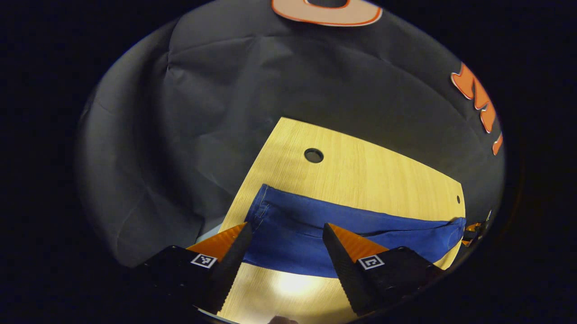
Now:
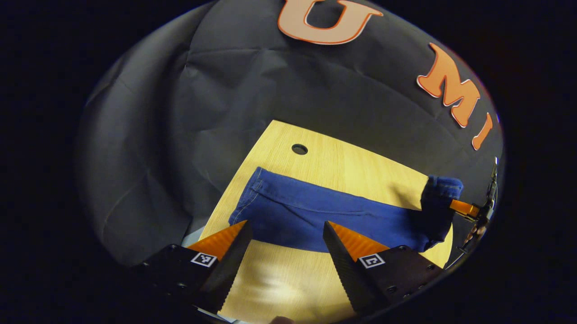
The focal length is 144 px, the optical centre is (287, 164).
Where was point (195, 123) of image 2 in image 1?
[196, 128]
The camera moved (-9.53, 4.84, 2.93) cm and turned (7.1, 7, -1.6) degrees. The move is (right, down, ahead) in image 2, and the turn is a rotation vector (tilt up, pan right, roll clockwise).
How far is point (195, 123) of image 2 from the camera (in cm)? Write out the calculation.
Match in image 1: (196, 128)
Lens distortion: too large to triangulate
Depth: about 43.0 cm
